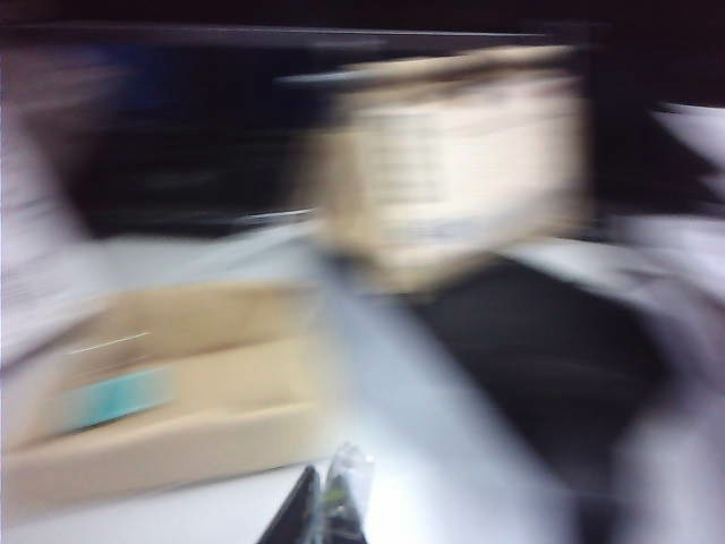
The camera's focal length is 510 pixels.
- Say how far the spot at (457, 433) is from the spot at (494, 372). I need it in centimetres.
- The distance is about 5.3 cm.
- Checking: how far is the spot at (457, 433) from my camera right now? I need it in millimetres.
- Roughly 268 mm.
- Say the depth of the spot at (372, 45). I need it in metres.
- Close to 0.461 m.
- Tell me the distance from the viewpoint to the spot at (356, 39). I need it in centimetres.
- 45.9 cm from the camera.
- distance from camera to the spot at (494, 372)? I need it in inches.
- Close to 12.0 in.
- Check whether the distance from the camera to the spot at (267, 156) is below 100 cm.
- Yes
